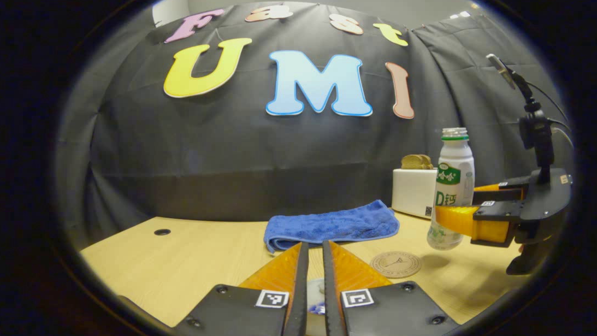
What depth does the camera see the blue towel @ (x=331, y=225) at, in millimetres?
406
I need to know which of pixel (x=271, y=49) and pixel (x=417, y=68) is farther from the camera.
pixel (x=417, y=68)
the depth at pixel (x=230, y=188), in millimetres?
545
